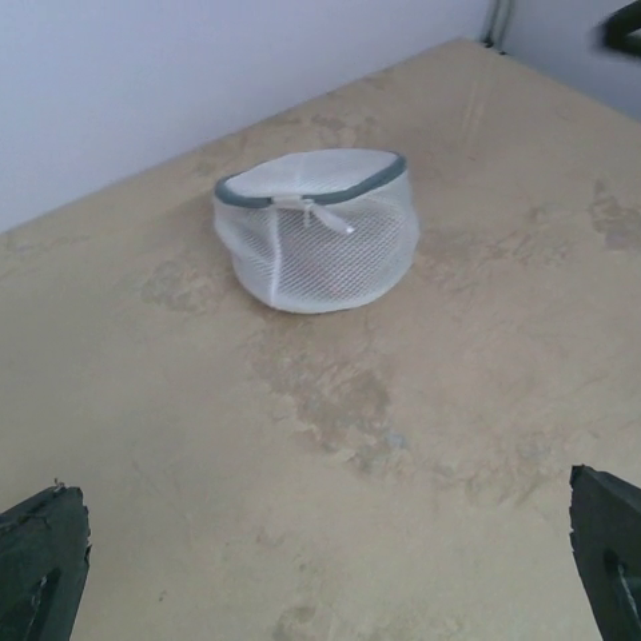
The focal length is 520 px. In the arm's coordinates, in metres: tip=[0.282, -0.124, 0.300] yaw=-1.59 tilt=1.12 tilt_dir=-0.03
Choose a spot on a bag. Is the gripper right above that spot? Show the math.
Bag: pixel (317, 226)
Where the gripper would land: below the picture
Offset right in the picture ~ -0.002 m
Offset up in the picture ~ 0.291 m
Picture right, in the arm's axes = (cos(yaw), sin(yaw)) = (cos(-1.59), sin(-1.59)) = (-0.019, -1.000)
Picture up, in the arm's axes = (-sin(yaw), cos(yaw)) = (1.000, -0.019)
Move = offset right * picture right + offset up * picture up = -0.002 * (-0.019, -1.000) + 0.291 * (1.000, -0.019) = (0.291, -0.004) m
Goal = tip + move = (0.282, -0.124) + (0.291, -0.004) = (0.573, -0.128) m
Distance to move = sqrt(0.291**2 + (-0.004)**2) = 0.291 m
Lined up (within 0.02 m)? 0.291 >= 0.02, so no
